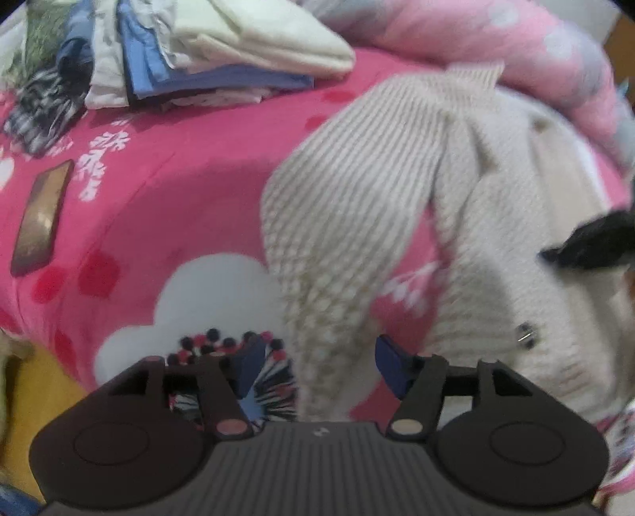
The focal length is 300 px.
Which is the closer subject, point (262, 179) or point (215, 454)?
point (215, 454)

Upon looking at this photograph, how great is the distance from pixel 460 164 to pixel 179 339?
0.330 m

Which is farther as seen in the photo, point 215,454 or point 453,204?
point 453,204

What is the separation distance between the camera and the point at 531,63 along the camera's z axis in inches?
14.98

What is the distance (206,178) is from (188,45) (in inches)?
6.73

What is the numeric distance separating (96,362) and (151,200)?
0.590 ft

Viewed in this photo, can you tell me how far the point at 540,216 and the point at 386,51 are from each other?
420mm

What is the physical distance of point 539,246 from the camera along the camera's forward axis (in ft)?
0.867

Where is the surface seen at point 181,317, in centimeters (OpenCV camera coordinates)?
(-11.6, 4.1, 22.8)

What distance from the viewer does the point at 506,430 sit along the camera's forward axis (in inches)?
2.05

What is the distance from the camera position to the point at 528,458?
1.63 inches

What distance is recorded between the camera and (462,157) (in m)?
0.291

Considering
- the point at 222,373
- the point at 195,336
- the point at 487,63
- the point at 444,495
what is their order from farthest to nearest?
the point at 487,63 > the point at 195,336 > the point at 222,373 > the point at 444,495

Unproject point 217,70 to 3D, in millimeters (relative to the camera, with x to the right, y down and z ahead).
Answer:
(-123, -242, 285)

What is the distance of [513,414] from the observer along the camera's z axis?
0.187ft

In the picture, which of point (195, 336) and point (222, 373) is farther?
point (195, 336)

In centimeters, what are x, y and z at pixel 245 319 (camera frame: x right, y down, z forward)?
(-6.0, 4.2, 23.5)

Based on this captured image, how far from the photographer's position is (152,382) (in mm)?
76

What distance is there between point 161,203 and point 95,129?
0.239m

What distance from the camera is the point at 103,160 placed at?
0.302 metres

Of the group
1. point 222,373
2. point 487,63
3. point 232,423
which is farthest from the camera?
point 487,63

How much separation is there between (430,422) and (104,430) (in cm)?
8.0

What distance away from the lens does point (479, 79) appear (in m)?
0.407
